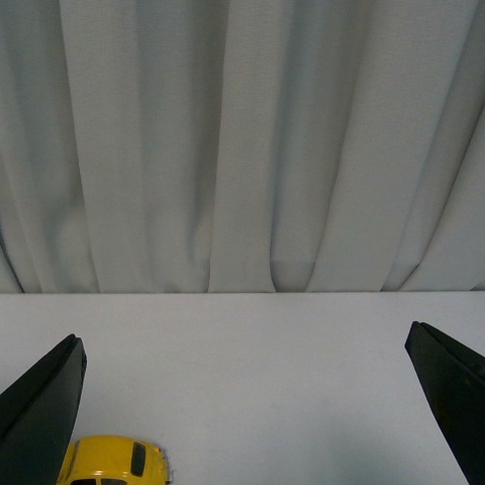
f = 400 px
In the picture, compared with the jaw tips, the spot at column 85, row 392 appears lower.
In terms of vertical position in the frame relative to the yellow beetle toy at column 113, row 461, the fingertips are further up.
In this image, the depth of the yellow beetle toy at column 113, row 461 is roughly 311mm.
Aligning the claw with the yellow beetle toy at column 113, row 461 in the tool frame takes 73mm to the left and 230mm down.
